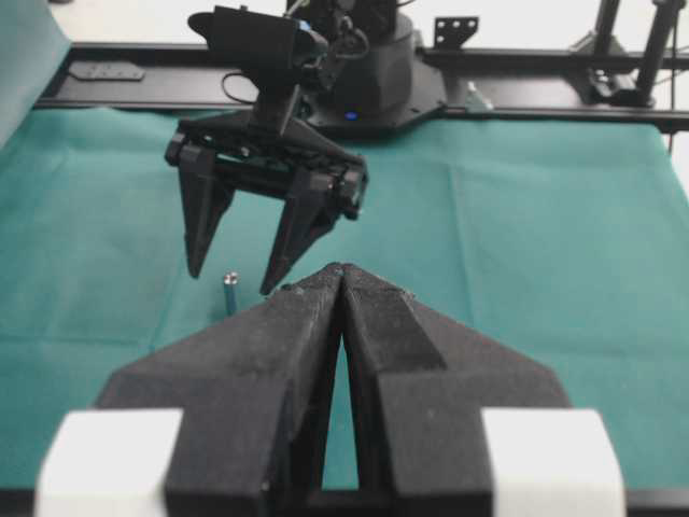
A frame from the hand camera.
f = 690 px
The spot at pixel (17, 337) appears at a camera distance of 48.5 cm.
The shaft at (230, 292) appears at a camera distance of 51.4 cm.
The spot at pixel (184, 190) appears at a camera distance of 46.3 cm.
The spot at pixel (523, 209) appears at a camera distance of 61.6 cm.
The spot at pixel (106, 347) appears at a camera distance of 48.2 cm.
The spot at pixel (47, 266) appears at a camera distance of 54.7 cm.
